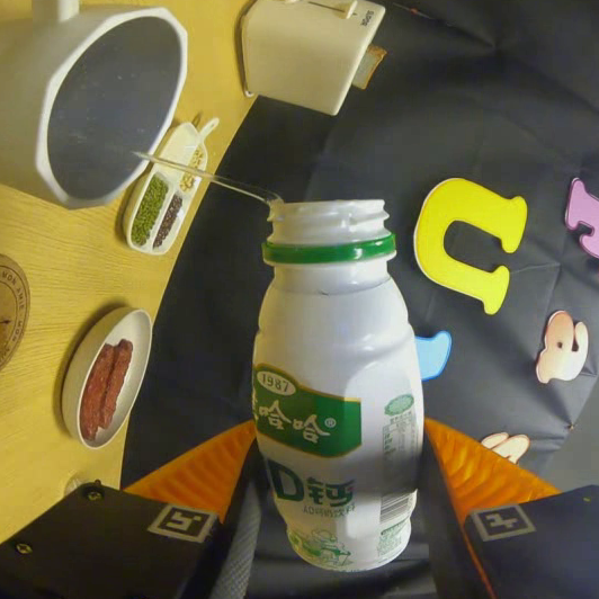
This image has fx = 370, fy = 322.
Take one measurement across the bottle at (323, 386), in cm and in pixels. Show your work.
Physical size ≈ 4.6 cm
Edge pixels: (252, 386), (420, 386)
Size in pixels = 420 - 252 = 168 px
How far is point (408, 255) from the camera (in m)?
0.634
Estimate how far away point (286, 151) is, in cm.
59.2
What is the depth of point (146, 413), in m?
0.515
